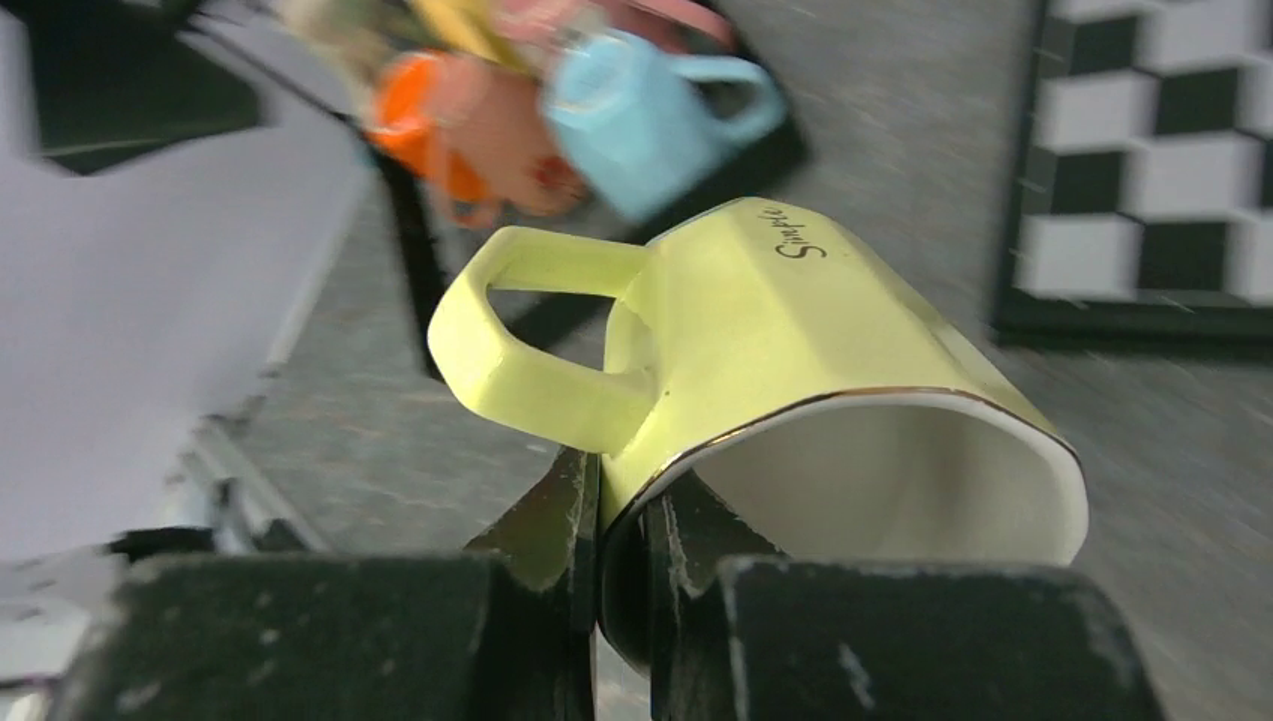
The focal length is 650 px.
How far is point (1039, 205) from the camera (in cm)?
29.5
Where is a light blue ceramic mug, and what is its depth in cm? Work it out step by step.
Location: (643, 138)
Edges: (571, 161), (717, 56)
Span in the image = sqrt((717 - 571)^2 + (161 - 56)^2) = 180 px
Real span: about 9.6 cm
Depth = focal length * real span / span in the image = 650 * 9.6 / 180 = 34.7 cm
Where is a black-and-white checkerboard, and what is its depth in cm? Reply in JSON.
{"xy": [1138, 244], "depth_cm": 27.1}
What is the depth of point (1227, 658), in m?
0.249
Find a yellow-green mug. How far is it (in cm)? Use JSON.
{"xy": [788, 379], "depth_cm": 9.9}
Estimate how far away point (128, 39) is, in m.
0.214
